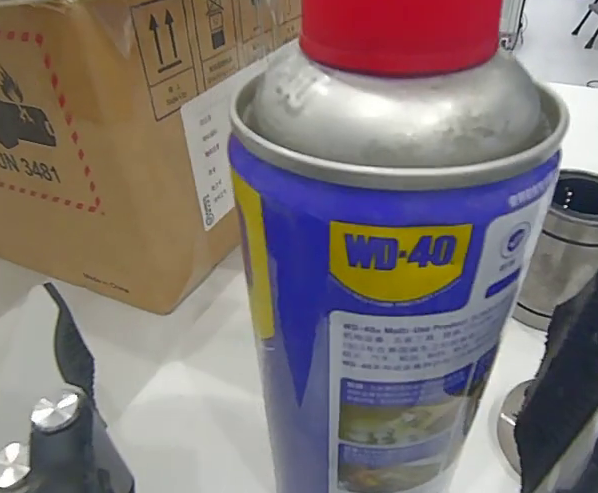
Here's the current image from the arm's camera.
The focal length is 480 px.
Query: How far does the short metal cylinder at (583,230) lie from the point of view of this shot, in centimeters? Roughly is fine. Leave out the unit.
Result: 21
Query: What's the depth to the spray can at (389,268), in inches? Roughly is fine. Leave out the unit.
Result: 3
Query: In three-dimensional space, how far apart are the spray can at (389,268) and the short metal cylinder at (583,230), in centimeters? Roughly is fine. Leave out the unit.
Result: 17
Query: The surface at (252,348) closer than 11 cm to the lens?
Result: no
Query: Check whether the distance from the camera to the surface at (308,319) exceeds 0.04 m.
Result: yes
